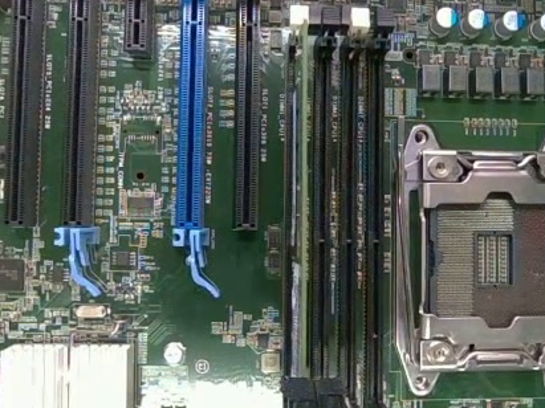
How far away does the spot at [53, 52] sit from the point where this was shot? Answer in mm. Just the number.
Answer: 198
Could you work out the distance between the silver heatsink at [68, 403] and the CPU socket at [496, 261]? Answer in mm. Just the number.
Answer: 166
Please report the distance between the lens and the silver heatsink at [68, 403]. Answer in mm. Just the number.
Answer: 185
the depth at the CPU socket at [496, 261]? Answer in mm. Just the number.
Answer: 199
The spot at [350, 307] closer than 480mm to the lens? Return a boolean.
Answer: true
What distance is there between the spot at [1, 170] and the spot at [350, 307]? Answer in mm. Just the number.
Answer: 140
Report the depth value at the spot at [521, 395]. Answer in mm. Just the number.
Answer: 199
